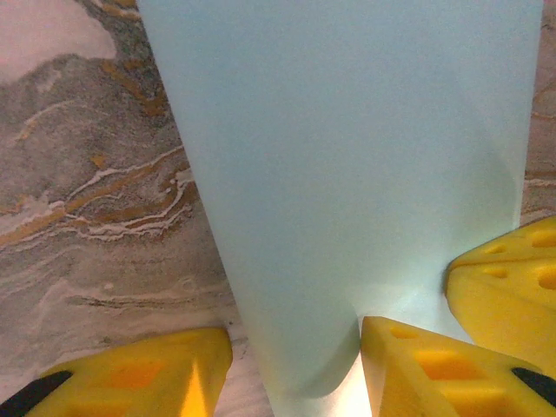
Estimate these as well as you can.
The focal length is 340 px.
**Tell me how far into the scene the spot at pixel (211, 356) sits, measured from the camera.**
8.5 centimeters

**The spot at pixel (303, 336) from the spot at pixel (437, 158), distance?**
6.0 centimeters

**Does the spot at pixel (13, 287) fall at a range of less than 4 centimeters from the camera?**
no

